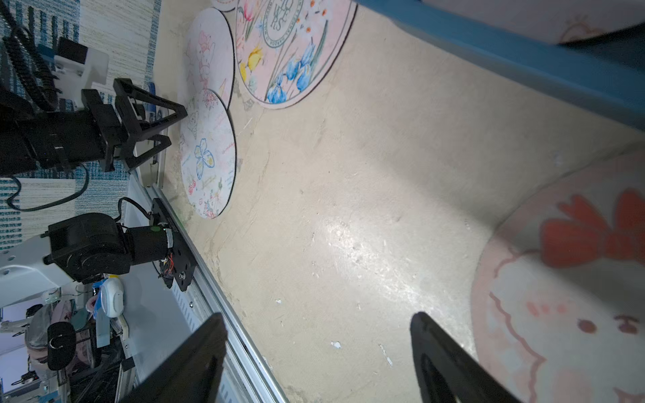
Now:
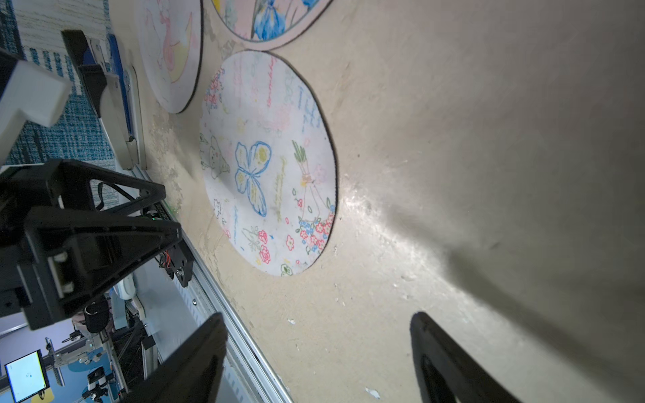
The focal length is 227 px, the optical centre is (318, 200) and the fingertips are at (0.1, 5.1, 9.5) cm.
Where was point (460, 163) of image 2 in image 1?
[381, 174]
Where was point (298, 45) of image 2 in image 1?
[294, 108]
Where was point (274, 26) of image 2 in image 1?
[279, 96]
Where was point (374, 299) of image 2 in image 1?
[337, 267]
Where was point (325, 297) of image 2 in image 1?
[304, 274]
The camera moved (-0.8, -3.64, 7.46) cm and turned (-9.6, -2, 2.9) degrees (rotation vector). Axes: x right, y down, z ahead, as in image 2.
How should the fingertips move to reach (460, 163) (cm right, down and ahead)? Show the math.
In image 1: (381, 174)
Lens distortion: small
With the camera's turn undone = (381, 174) rotated by (9.6, 2, -2.9) degrees = (390, 130)
Disparity in x = 390 - 460 = -70 px
Pixels from centre = 390 - 318 = 72 px
Depth = (focal length * move right - pixels from centre * move ahead) / disparity = (227 * (-0.8) - 72 * 7.46) / (-70) = (-181.6 - 537.12) / (-70) = -718.72 / (-70) = 10.3 cm
Right of the camera = (x - centre x) * depth / focal length = (460 - 318) * 10.3 / 227 = 6.4 cm
Down from the camera = (y - centre y) * depth / focal length = (163 - 200) * 10.3 / 227 = -1.7 cm
From the fingertips = (right, down, depth) - fingertips = (6.4, -1.7, 10.3) - (0.1, 5.1, 9.5) = (6.3, -6.8, 0.8) cm
Between the fingers? no
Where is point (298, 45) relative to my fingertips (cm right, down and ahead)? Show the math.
In image 1: (294, 108)
Lens distortion: small, but non-square pixels can throw off triangulation
Depth by eye ≈ 14.2 cm
Right of the camera ≈ -1.2 cm
Down from the camera ≈ -9.0 cm
From the fingertips = (right, down, depth) - fingertips = (-1.2, -9.0, 14.2) - (0.1, 5.1, 9.5) = (-1.3, -14.1, 4.7) cm
Between the fingers? no
